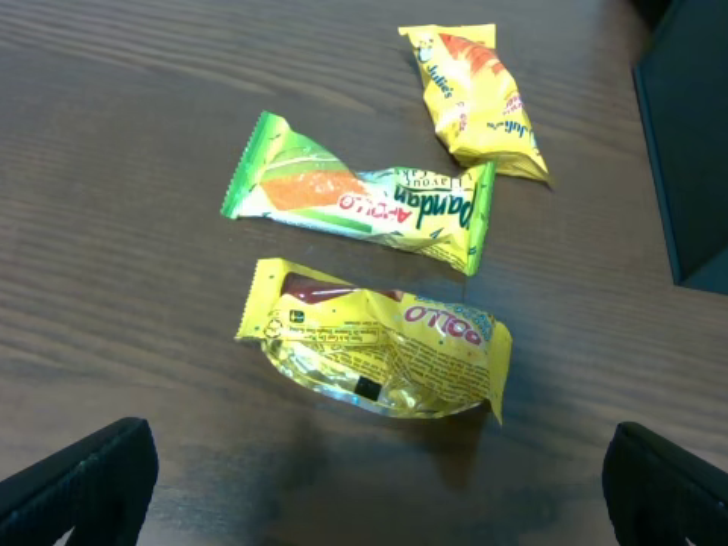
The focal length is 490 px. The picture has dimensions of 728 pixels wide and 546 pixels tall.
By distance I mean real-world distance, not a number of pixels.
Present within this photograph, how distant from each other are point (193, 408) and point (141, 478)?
4.02 inches

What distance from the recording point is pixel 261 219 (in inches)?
9.49

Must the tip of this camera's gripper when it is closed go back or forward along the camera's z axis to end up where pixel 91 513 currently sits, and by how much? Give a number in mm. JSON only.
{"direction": "back", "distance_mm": 17}

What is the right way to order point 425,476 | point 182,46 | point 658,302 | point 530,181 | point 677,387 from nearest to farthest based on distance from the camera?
point 425,476 → point 677,387 → point 658,302 → point 530,181 → point 182,46

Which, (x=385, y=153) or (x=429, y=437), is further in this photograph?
(x=385, y=153)

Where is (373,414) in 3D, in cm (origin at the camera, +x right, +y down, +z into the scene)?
(0.4, 5.6, 19.5)

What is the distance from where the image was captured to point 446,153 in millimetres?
274

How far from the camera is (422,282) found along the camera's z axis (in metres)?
0.229

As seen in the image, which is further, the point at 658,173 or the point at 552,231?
the point at 658,173

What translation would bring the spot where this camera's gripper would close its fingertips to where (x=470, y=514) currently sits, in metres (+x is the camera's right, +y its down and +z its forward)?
(0.038, 0.055, 0.083)

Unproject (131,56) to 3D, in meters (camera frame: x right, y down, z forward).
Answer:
(-0.141, -0.131, 0.299)

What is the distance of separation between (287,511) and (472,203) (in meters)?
0.148

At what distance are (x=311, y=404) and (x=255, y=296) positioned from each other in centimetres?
4.8

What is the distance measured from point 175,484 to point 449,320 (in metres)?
0.116

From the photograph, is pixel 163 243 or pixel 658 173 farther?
pixel 658 173

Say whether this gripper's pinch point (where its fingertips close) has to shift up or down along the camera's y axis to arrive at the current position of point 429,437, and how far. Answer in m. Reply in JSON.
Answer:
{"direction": "down", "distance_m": 0.031}

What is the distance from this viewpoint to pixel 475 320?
0.635 feet

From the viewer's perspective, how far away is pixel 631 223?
0.259m

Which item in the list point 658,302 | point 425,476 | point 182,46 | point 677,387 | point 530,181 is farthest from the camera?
point 182,46

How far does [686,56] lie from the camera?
0.270m

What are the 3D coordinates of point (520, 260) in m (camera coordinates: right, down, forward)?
(0.077, -0.006, 0.241)

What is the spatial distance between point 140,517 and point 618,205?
0.864ft

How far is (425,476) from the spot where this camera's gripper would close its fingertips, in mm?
101

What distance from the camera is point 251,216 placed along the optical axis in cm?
23.6

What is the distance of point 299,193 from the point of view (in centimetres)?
23.0

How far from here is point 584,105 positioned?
1.015ft

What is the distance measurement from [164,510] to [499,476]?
0.401 feet
